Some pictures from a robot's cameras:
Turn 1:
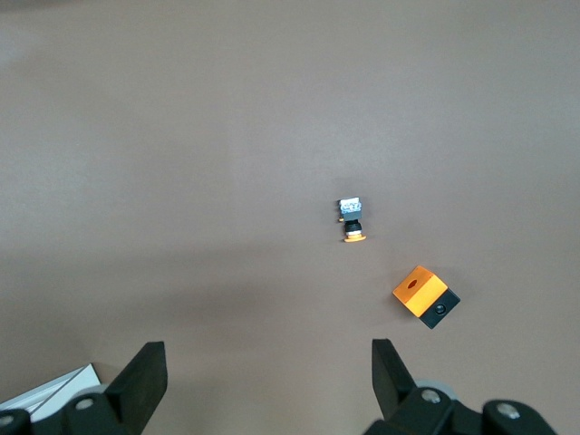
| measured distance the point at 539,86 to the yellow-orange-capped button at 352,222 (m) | 0.415 |
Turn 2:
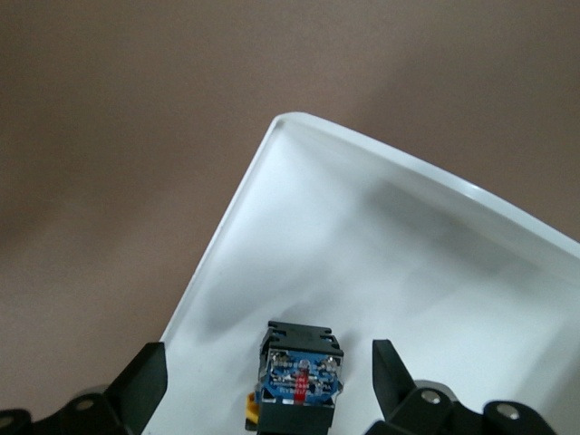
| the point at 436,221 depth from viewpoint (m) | 0.164 |
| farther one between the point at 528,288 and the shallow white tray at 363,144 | point at 528,288 |
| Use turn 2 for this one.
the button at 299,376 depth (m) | 0.155 |
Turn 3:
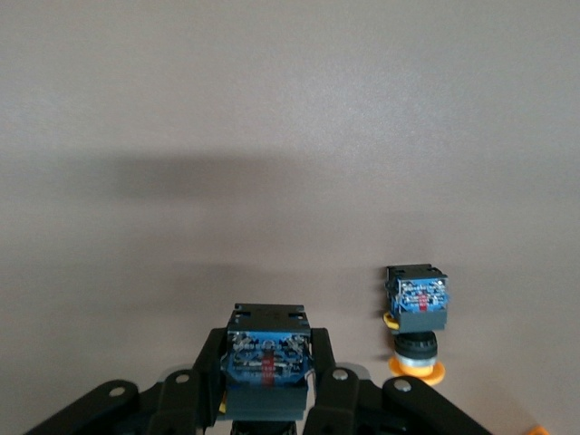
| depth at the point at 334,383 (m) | 0.111 |
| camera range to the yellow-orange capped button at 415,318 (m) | 0.230 |
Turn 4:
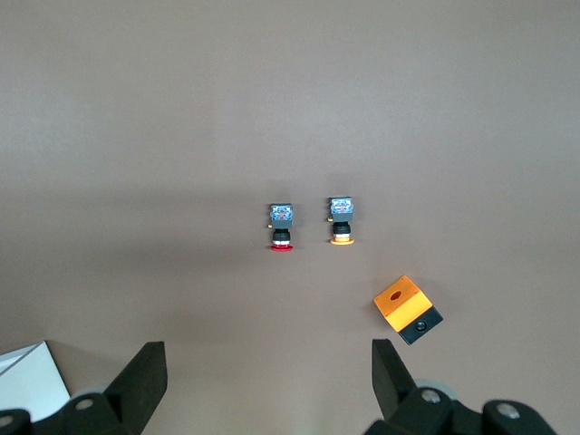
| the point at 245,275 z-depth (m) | 0.608 |
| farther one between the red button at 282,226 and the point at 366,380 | point at 366,380 |
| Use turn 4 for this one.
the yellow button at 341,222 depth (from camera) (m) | 0.573 |
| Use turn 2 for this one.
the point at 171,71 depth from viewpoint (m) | 0.288 |
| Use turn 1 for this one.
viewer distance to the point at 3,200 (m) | 0.635 |
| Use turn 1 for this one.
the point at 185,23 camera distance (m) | 0.609 |
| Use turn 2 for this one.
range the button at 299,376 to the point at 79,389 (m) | 0.275 |
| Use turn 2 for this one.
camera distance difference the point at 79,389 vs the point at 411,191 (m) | 0.167 |
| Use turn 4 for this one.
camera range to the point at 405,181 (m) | 0.585 |
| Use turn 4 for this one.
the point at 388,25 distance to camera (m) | 0.538 |
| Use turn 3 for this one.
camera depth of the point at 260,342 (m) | 0.140 |
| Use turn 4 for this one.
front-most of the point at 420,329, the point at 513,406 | point at 513,406 |
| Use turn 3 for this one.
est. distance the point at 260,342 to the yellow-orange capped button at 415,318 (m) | 0.131 |
